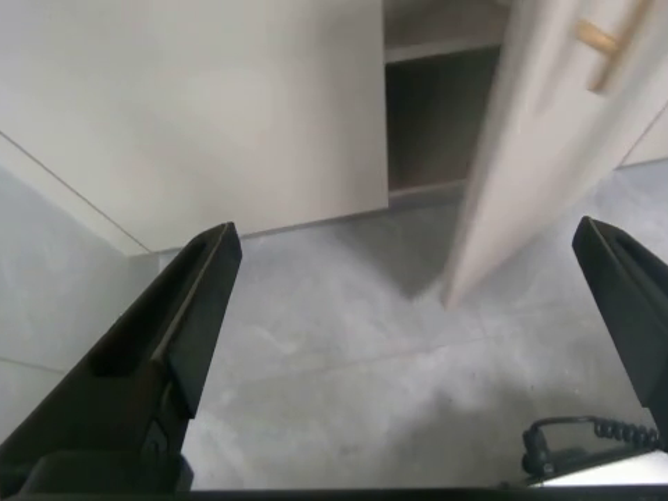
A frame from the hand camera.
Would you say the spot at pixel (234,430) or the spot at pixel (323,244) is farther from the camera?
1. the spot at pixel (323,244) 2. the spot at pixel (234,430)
1.

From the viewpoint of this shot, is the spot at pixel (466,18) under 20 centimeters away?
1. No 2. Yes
1.

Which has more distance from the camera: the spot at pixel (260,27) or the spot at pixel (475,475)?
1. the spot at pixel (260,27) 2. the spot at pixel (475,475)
2.

